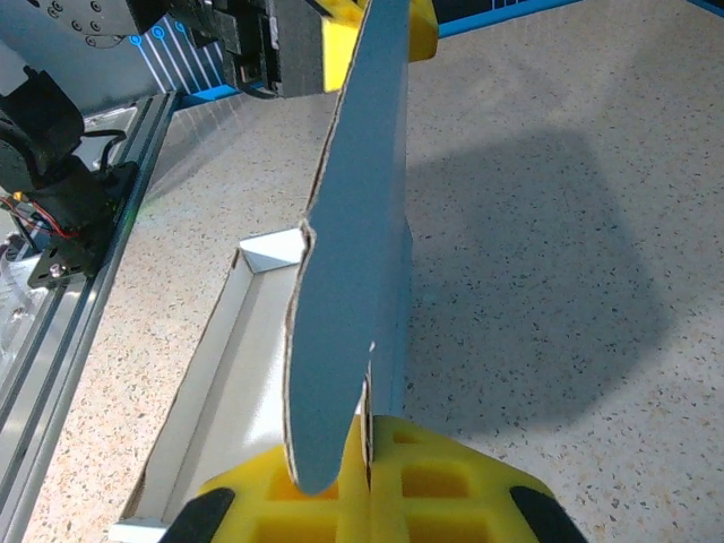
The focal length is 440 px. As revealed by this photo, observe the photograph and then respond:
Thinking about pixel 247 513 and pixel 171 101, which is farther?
pixel 171 101

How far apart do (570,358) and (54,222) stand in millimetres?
492

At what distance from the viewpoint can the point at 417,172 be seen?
433 mm

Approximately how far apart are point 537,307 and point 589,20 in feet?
1.57

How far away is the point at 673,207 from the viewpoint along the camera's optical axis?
1.104ft

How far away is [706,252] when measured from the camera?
304mm

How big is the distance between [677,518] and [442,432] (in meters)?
0.12

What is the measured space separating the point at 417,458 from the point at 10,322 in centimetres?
48.0

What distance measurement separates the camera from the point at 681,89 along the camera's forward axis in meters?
0.43

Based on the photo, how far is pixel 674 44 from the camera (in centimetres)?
49.1

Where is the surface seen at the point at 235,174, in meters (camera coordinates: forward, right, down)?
(0.502, -0.145, -0.115)

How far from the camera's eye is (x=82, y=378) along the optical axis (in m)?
0.35

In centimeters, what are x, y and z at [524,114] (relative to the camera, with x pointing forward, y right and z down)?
(46.1, 16.8, -16.9)

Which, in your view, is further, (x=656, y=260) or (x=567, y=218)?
(x=567, y=218)

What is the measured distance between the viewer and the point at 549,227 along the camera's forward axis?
1.147 ft

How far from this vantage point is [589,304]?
11.67 inches

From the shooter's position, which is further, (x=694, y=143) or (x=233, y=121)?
(x=233, y=121)

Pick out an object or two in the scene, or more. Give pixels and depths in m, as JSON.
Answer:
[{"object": "tray", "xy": [243, 362], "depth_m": 0.297}]
